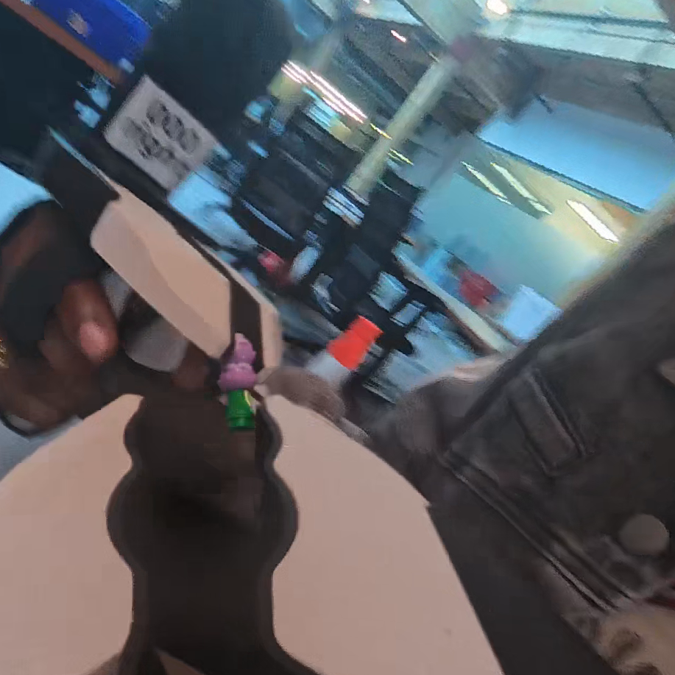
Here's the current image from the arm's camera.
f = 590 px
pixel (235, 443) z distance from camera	0.21 m
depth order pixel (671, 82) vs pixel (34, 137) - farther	pixel (671, 82)
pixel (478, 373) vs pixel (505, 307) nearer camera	pixel (478, 373)
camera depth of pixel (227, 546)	0.31 m
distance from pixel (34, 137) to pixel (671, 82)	5.36 m
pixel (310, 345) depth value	3.63 m
